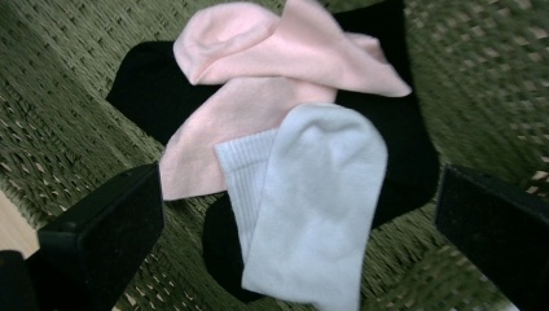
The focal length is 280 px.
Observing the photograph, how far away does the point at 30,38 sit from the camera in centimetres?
22.0

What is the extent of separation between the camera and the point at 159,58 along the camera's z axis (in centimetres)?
20.2

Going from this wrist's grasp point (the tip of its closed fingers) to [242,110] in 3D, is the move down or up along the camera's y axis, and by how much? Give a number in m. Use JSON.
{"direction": "up", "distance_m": 0.034}

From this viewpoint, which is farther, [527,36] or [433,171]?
[433,171]

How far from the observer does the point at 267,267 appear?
0.197m

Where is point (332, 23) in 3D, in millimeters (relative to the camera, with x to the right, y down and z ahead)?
(35, -79, 169)

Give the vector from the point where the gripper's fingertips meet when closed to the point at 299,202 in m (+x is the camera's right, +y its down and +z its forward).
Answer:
(0.009, 0.026, 0.079)

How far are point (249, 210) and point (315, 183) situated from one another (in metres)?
0.049

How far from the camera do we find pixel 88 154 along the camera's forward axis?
0.219 meters

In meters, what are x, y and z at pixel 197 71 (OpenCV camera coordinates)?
(-0.051, -0.056, 0.188)

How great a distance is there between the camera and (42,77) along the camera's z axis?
220mm

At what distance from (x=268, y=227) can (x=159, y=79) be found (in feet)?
0.430

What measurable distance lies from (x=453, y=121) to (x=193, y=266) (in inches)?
8.68

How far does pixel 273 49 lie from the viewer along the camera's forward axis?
186 millimetres

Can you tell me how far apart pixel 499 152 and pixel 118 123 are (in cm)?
28.2

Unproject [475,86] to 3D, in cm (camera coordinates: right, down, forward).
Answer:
(13.7, -4.7, 19.0)

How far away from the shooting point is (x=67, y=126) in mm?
219

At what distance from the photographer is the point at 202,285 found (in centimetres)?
21.6

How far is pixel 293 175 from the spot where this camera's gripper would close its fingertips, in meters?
0.075

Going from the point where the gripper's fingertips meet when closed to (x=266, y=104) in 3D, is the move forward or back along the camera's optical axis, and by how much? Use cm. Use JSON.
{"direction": "forward", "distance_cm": 6.4}

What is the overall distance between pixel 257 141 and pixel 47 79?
7.05 inches

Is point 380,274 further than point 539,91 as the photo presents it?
Yes

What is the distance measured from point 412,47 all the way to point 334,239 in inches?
5.82

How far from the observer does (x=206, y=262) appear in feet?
0.686
